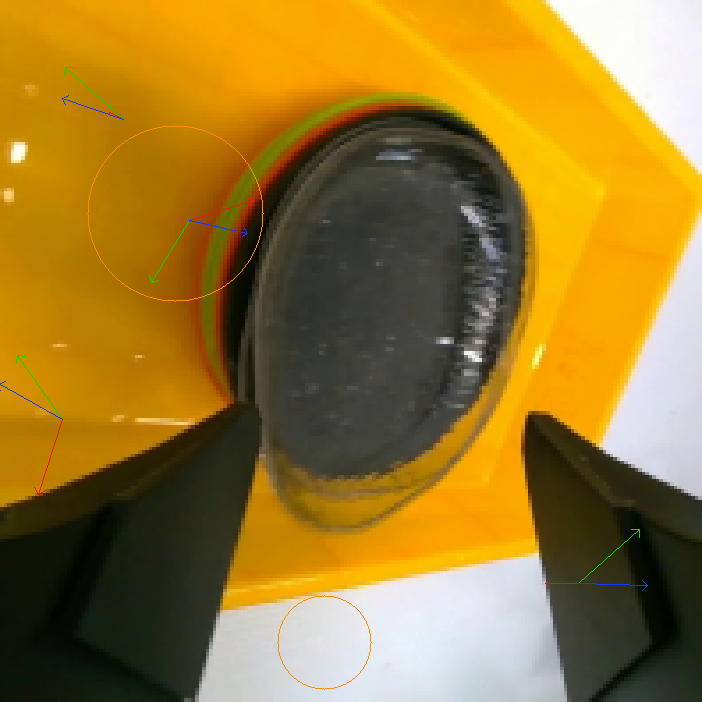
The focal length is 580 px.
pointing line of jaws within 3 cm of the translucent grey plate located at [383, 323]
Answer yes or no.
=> no
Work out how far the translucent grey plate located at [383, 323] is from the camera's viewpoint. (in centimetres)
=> about 22.7 cm
